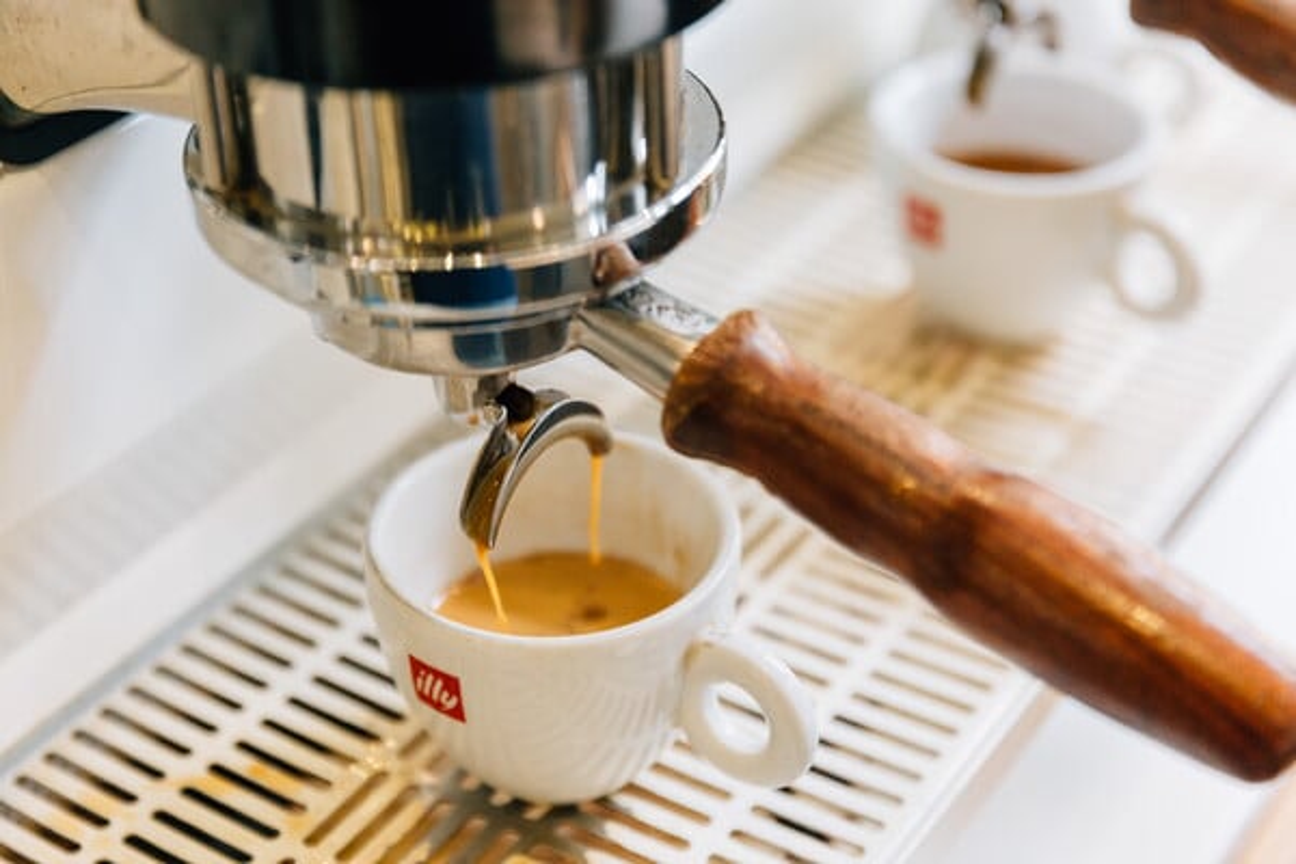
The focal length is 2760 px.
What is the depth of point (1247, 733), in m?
0.389
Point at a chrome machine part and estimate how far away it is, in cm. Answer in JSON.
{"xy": [454, 201], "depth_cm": 40.4}
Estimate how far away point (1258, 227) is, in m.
0.693
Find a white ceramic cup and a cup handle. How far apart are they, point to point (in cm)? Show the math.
White ceramic cup: at (590, 675), depth ≈ 47.6 cm
Cup handle: at (770, 700), depth ≈ 47.4 cm
Difference across the image ≈ 3.1 cm
Depth difference = 47.6 - 47.4 = 0.2 cm
Total distance = sqrt(difference across the image^2 + depth difference^2) = sqrt(3.1^2 + 0.2^2) = 3.1 cm
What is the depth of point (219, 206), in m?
0.420
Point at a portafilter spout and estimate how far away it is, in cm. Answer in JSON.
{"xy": [523, 450], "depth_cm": 43.9}
